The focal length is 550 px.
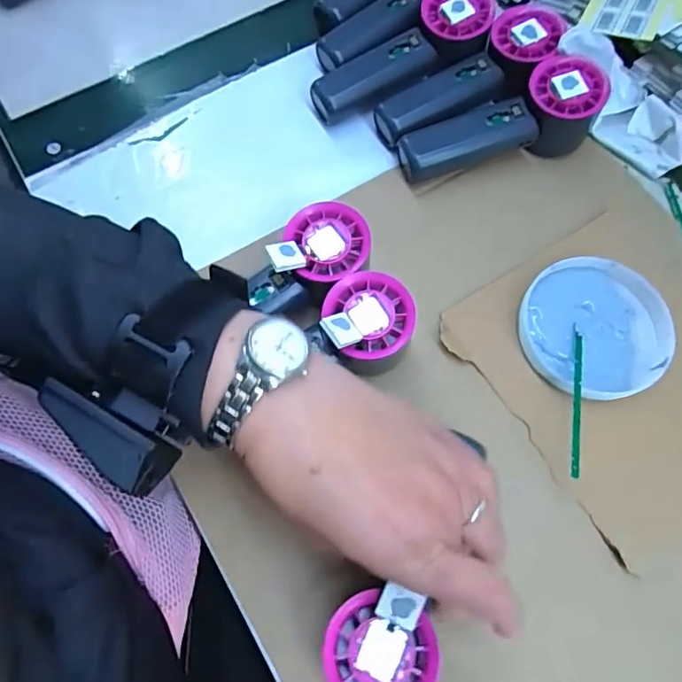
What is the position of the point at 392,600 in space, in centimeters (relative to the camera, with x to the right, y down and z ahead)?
(2.6, 13.0, 27.4)

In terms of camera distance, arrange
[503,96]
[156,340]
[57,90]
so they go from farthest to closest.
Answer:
[57,90], [503,96], [156,340]

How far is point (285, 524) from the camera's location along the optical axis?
348 mm

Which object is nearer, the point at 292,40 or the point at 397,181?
the point at 397,181

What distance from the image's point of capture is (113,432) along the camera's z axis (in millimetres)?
249

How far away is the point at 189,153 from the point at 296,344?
0.897 ft

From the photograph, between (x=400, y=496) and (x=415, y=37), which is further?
(x=415, y=37)

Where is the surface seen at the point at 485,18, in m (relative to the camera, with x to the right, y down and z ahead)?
(0.113, -0.252, 0.426)

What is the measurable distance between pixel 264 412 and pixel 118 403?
75 millimetres

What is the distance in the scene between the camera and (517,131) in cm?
40.9

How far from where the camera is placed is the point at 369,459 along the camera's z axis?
23.5 centimetres

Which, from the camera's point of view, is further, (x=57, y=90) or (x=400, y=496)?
(x=57, y=90)

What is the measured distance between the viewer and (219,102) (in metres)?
0.47

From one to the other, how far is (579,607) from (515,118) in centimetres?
34.2

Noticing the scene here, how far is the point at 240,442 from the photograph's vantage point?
0.23 metres

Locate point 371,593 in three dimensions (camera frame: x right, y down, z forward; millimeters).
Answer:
(16, 130, 280)

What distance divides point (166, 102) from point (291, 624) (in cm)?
41.4

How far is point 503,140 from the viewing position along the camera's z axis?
412 mm

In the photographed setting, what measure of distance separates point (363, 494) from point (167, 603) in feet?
0.71

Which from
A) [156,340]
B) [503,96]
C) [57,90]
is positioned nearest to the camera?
[156,340]

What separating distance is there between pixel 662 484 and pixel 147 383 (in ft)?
1.07

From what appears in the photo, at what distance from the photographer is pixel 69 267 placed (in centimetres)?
23.8

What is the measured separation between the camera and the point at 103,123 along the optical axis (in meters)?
0.45
